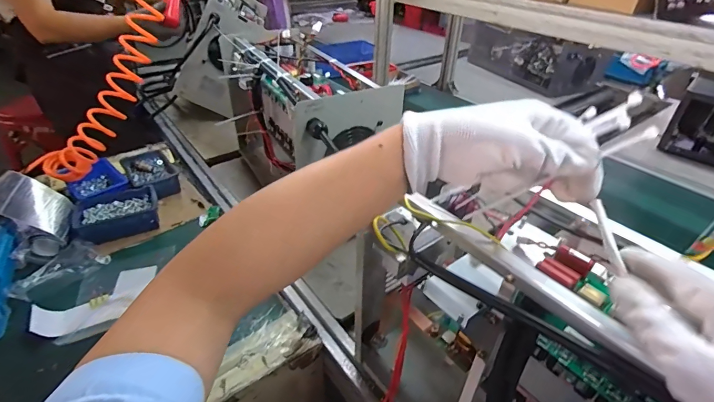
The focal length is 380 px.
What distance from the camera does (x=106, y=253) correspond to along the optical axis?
2.440 feet

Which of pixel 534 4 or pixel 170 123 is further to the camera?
pixel 170 123

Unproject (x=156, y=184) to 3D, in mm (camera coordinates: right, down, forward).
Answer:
(-439, -35, 831)

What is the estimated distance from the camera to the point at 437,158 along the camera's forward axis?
0.286 m

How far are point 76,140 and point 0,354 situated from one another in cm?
44.1

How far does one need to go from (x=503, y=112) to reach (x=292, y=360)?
18.27 inches

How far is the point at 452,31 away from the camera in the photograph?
1402mm

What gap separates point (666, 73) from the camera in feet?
5.227

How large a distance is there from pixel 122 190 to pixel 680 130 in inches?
58.94

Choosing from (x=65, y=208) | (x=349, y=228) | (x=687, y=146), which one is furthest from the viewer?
(x=687, y=146)

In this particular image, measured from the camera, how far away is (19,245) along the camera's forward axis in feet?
2.308

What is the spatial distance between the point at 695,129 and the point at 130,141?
1.678 m

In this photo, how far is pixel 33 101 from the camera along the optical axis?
1.779m

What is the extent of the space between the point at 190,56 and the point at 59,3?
416 millimetres

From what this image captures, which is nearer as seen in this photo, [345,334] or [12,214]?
[345,334]

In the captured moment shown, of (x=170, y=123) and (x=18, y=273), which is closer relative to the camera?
(x=18, y=273)

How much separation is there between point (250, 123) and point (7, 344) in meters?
0.629

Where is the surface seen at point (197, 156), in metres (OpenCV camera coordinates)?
(-0.454, -0.128, 1.078)

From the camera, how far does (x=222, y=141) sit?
1.118 metres

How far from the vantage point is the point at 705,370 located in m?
0.193

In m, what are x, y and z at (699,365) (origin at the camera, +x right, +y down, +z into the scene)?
(0.176, 0.085, 0.195)

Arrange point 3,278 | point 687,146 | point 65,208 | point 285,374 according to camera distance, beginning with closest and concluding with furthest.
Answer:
point 285,374
point 3,278
point 65,208
point 687,146

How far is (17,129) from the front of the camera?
1.943 m
